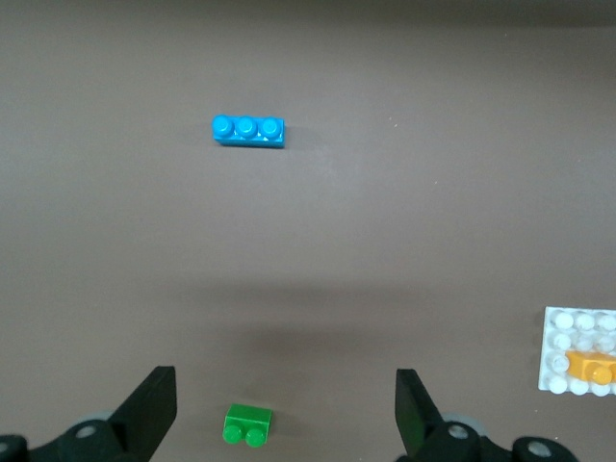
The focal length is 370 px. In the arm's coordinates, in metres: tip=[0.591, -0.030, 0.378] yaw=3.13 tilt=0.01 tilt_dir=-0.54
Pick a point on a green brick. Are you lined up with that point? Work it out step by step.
Green brick: pixel (246, 423)
Spot straight below the gripper: (306, 256)
Gap right in the picture ≈ -0.086 m
Gap up in the picture ≈ -0.227 m
Picture right, in the arm's axes = (cos(yaw), sin(yaw)) = (cos(3.13), sin(3.13)) = (-1.000, 0.012)
Picture up, in the arm's axes = (-sin(yaw), cos(yaw)) = (-0.012, -1.000)
Move = gap right · picture right + gap up · picture up = -0.086 · (-1.000, 0.012) + (-0.227) · (-0.012, -1.000) = (0.089, 0.226) m
New position = tip + move = (0.591, -0.030) + (0.089, 0.226) = (0.680, 0.196) m
Distance to move = √(0.089² + 0.226²) = 0.243 m
Lined up (within 0.02 m)? 0.243 ≥ 0.02, so no
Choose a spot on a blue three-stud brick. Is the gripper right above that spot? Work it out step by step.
Blue three-stud brick: pixel (232, 130)
Spot straight below the gripper: (306, 256)
Gap right in the picture ≈ -0.094 m
Gap up in the picture ≈ 0.174 m
Picture right, in the arm's axes = (cos(yaw), sin(yaw)) = (cos(3.13), sin(3.13)) = (-1.000, 0.012)
Picture up, in the arm's axes = (-sin(yaw), cos(yaw)) = (-0.012, -1.000)
Move = gap right · picture right + gap up · picture up = -0.094 · (-1.000, 0.012) + 0.174 · (-0.012, -1.000) = (0.092, -0.175) m
New position = tip + move = (0.591, -0.030) + (0.092, -0.175) = (0.683, -0.205) m
Distance to move = √(0.092² + (-0.175)²) = 0.198 m
Lined up (within 0.02 m)? 0.198 ≥ 0.02, so no
